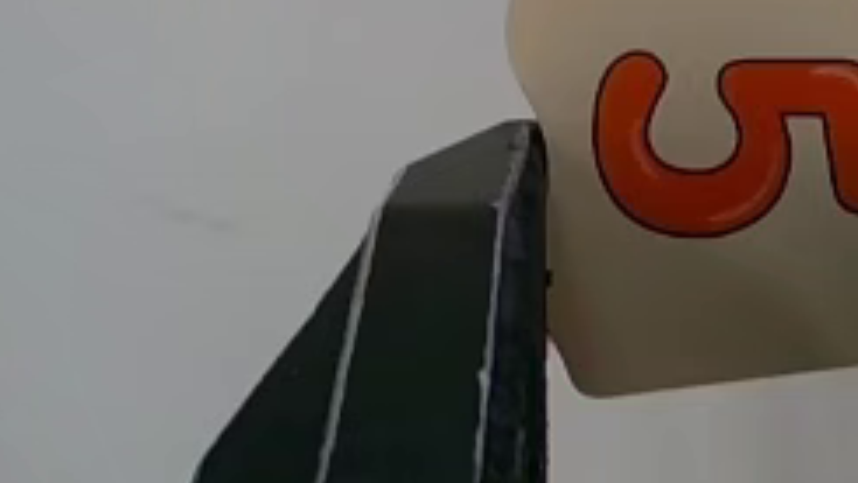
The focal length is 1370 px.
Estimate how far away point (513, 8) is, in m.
0.104
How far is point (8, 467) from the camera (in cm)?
13.7
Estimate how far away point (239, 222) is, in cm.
14.0
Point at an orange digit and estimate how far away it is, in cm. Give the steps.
Location: (754, 180)
Edge pixels: (744, 61), (744, 229)
Size in the image = 229 - 61 = 168 px
True size ≈ 1.2 cm
Depth = focal length * true size / size in the image = 1370 * 1.2 / 168 = 9.8 cm
